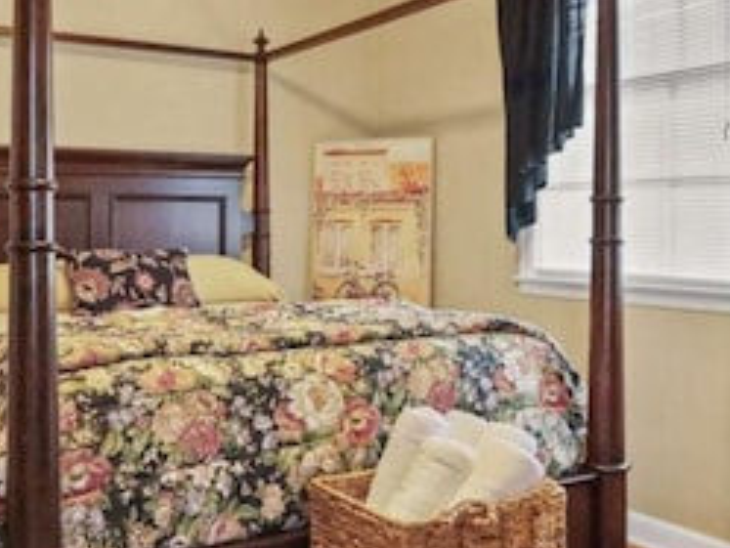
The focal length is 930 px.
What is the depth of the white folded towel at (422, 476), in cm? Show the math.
Edge pixels: (459, 441), (404, 522)
Real span ≈ 20.4 cm
Apparent span = √((459 − 404)² + (522 − 441)²) = 98 px
Depth = focal length × real span ÷ apparent span = 930 × 20.4 ÷ 98 = 193.6 cm
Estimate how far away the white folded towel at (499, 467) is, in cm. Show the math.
Edge pixels: (464, 479), (545, 479)
Real span ≈ 17.0 cm
Apparent span = 545 − 464 = 81 px
Depth = focal length × real span ÷ apparent span = 930 × 17.0 ÷ 81 = 195.2 cm
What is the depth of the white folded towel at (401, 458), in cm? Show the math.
Edge pixels: (437, 409), (367, 504)
Real span ≈ 25.9 cm
Apparent span = √((437 − 367)² + (504 − 409)²) = 118 px
Depth = focal length × real span ÷ apparent span = 930 × 25.9 ÷ 118 = 204.1 cm
